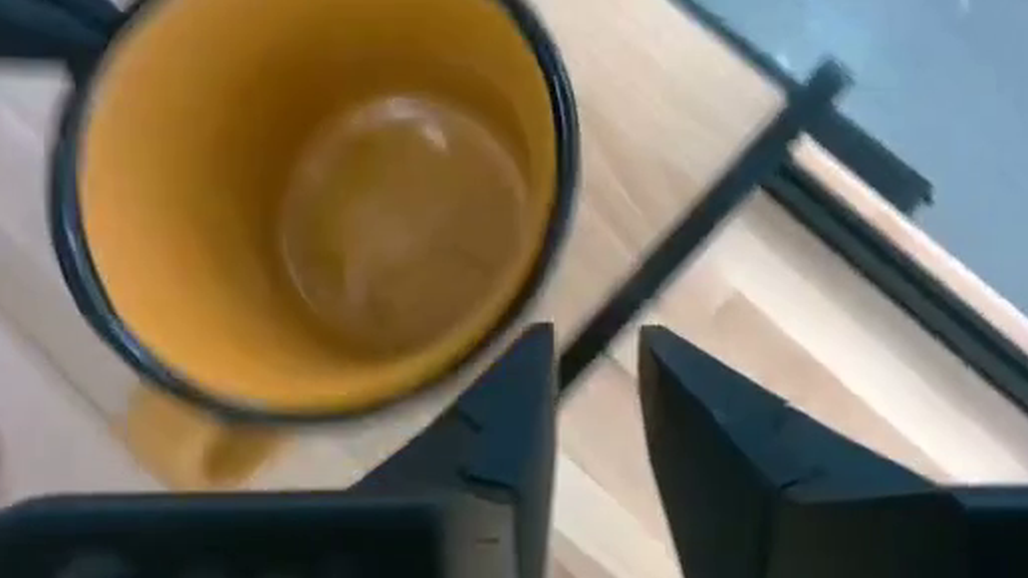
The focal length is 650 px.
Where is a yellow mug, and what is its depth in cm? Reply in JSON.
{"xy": [311, 170], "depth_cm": 20.8}
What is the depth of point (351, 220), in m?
0.209
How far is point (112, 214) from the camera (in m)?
0.143
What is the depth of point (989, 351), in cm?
35.0
